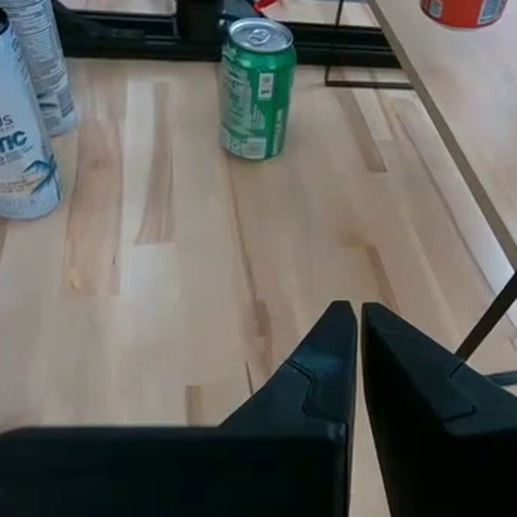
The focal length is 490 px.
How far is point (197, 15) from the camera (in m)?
0.557
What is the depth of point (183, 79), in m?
0.562
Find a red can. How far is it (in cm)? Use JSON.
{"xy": [462, 2], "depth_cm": 34.6}
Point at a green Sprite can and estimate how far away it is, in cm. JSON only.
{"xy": [259, 59], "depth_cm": 40.1}
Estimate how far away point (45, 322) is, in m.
0.346
